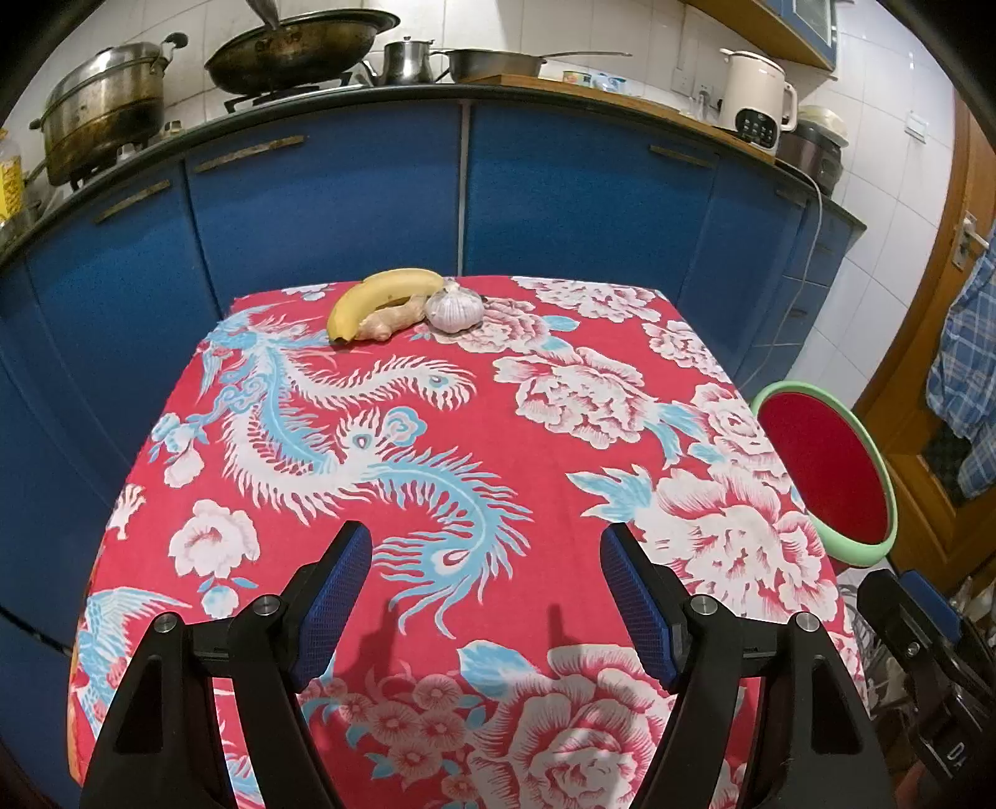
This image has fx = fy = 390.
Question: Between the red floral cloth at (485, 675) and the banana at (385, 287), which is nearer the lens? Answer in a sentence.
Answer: Of the banana at (385, 287) and the red floral cloth at (485, 675), the shallower in depth is the red floral cloth.

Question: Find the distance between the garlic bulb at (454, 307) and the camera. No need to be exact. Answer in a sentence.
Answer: The garlic bulb at (454, 307) has a depth from the camera of 0.33 meters.

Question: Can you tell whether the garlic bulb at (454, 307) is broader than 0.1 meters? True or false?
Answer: False

